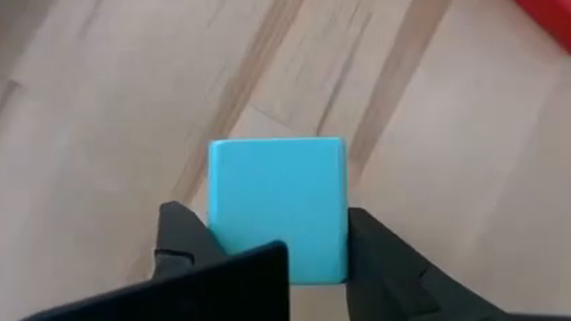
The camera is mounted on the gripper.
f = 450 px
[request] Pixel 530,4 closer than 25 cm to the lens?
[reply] Yes
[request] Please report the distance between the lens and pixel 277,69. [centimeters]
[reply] 14.3 cm
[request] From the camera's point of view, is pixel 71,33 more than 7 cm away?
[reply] Yes
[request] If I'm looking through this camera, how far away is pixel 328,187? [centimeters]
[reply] 9.3 cm
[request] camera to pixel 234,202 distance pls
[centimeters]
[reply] 9.3 cm
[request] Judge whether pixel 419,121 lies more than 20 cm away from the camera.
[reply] No
